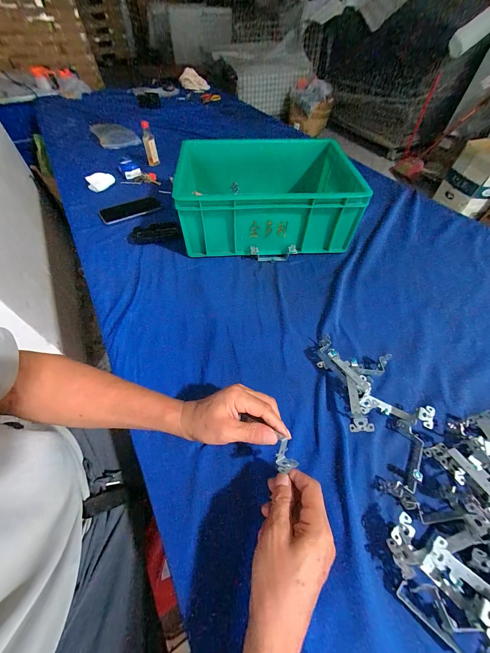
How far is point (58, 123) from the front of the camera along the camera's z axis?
1.033 meters

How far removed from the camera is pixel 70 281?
1.423 meters

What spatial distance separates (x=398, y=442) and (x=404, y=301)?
0.300 m

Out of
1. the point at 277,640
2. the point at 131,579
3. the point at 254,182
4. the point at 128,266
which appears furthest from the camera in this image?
the point at 254,182

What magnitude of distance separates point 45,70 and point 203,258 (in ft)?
5.079

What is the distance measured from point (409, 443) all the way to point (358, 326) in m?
0.205

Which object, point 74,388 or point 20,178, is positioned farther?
point 20,178

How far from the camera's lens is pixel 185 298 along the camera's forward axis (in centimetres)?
53.2

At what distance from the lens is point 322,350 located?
419mm

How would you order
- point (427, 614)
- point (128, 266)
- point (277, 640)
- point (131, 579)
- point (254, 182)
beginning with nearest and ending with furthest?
1. point (277, 640)
2. point (427, 614)
3. point (131, 579)
4. point (128, 266)
5. point (254, 182)

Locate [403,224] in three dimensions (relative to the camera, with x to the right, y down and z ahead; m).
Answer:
(0.442, -0.285, 0.686)

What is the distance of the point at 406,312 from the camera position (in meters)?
0.503

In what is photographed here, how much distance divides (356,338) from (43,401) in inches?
18.87

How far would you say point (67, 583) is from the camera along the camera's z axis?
27.2cm

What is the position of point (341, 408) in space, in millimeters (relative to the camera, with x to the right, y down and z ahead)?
(148, 127, 379)

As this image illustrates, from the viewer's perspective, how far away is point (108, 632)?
0.294m

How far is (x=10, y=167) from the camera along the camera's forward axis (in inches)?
43.60

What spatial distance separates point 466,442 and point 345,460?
0.159 meters

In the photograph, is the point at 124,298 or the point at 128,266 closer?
the point at 124,298

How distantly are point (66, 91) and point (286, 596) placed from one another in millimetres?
1938

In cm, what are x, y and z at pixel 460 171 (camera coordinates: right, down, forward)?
(143.6, -103.8, 164.4)

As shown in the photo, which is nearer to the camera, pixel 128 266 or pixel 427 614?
pixel 427 614

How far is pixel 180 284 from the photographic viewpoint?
54.5cm
